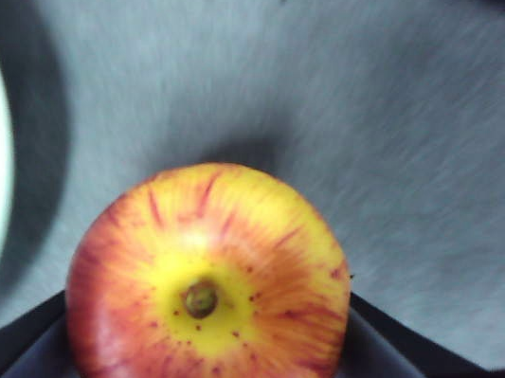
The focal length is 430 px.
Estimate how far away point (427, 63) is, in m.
0.157
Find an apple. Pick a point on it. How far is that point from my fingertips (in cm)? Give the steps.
Where the fingertips would meet: at (209, 287), depth ≈ 13.4 cm
Apple: at (208, 281), depth ≈ 8.8 cm
Forward = object depth - fingertip depth = 8.8 - 13.4 = -4.6 cm
Right of the fingertips ≈ 0.0 cm
Down from the fingertips ≈ -1.0 cm
Total distance = √(forward² + right² + down²) = √((-4.6)² + 0.0² + (-1.0)²) = 4.7 cm
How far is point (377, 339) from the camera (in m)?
0.094
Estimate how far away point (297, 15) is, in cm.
15.7
